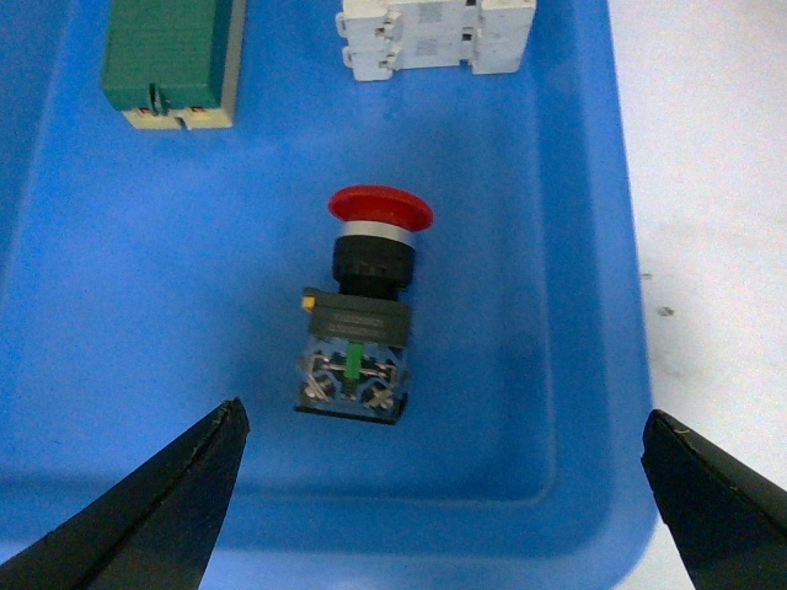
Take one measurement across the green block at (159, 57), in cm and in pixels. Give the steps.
Real size ≈ 4.5 cm
Edges: (105, 57), (225, 57)
Size in the image = 225 - 105 = 120 px
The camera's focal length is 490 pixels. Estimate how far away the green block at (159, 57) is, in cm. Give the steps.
Depth = focal length * real size / size in the image = 490 * 4.5 / 120 = 18.4 cm
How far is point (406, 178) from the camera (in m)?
0.202
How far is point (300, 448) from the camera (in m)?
0.176
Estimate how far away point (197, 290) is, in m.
0.194
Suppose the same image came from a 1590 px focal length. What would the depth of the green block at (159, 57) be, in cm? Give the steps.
Depth = focal length * real size / size in the image = 1590 * 4.5 / 120 = 59.6 cm
